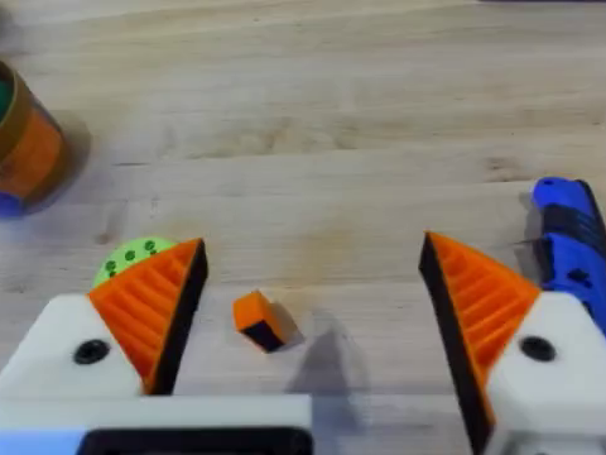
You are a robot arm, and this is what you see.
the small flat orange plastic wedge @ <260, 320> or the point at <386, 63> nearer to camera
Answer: The small flat orange plastic wedge @ <260, 320> is closer.
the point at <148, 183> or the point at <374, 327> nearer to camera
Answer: The point at <374, 327> is closer.
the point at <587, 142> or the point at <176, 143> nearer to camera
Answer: The point at <587, 142> is closer.
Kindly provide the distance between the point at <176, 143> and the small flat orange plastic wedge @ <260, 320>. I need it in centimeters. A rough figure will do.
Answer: About 26cm, straight-line.
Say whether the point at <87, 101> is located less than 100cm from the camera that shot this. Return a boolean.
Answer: true
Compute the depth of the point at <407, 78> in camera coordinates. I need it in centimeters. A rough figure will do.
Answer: I'd say 47cm.
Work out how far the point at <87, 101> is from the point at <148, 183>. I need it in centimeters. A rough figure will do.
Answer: 15cm
